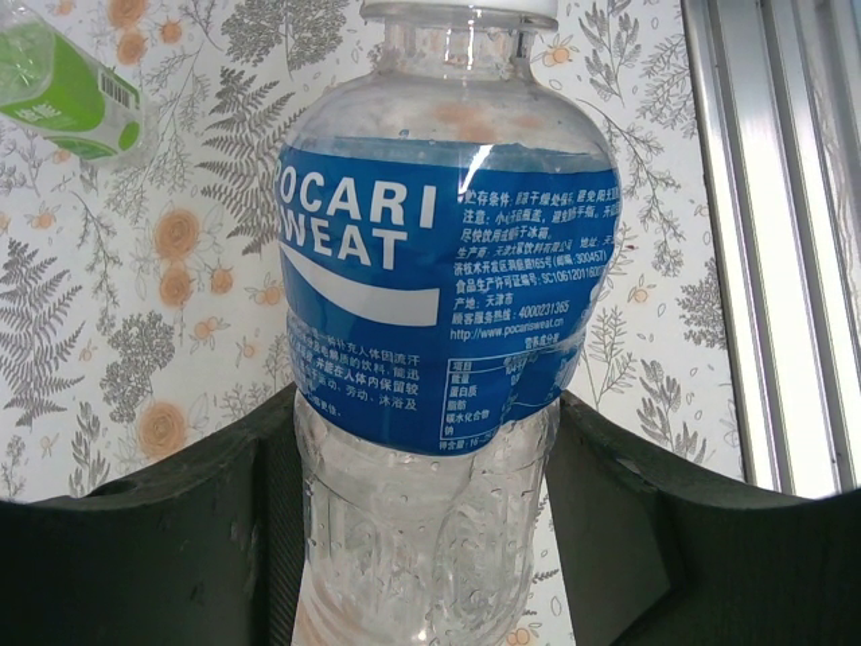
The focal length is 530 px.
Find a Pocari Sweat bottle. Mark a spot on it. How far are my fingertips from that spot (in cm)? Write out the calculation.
Where the fingertips would meet: at (429, 390), depth: about 14.9 cm
Pocari Sweat bottle: at (444, 310), depth: about 7.6 cm
Ahead = object depth - fingertip depth = 7.6 - 14.9 = -7.3 cm
Right of the fingertips: about 0.2 cm
Down from the fingertips: about -2.1 cm
Total distance = sqrt(ahead^2 + right^2 + down^2) = sqrt((-7.3)^2 + 0.2^2 + (-2.1)^2) = 7.6 cm
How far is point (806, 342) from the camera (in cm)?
29.5
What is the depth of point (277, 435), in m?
0.107
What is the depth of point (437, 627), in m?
0.114
